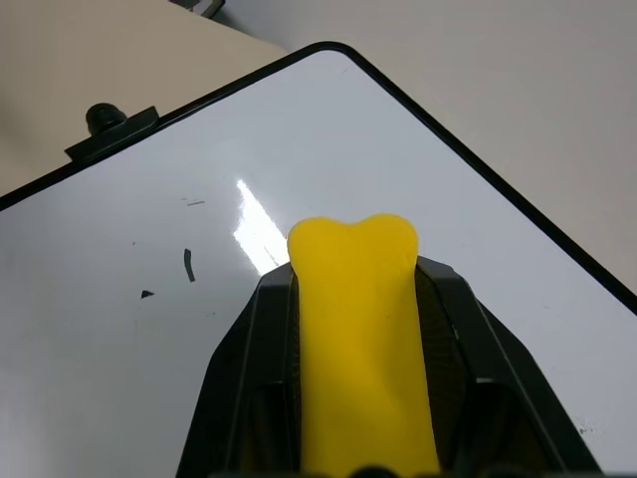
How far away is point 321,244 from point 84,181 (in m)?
0.083

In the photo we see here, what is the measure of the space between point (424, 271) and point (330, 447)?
0.042 m

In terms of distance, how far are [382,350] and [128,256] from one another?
0.259ft

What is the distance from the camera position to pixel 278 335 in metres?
0.069

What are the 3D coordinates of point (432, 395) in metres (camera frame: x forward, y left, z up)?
(0.078, -0.024, -0.031)

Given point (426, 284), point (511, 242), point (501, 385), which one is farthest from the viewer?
point (511, 242)

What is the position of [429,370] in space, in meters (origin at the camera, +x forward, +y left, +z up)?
(0.081, -0.024, -0.027)

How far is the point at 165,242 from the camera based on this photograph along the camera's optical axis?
118mm

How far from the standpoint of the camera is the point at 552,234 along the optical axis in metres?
0.117

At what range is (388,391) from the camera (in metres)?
0.081

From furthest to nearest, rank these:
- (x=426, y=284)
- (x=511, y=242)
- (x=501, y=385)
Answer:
(x=511, y=242)
(x=426, y=284)
(x=501, y=385)

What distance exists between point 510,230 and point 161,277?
0.344 ft

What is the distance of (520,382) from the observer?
61 mm

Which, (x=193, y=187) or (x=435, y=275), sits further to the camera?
(x=193, y=187)

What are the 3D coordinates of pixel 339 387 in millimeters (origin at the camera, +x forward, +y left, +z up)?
(81, -6, -31)

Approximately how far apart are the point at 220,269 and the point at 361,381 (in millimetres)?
55

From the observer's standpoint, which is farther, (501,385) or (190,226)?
(190,226)

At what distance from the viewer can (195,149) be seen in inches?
5.17

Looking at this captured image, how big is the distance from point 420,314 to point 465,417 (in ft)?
0.089

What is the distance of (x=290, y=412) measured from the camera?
0.208ft

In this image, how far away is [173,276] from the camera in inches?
4.52

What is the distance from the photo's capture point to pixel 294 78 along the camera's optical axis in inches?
5.66

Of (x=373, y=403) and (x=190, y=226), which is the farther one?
(x=190, y=226)
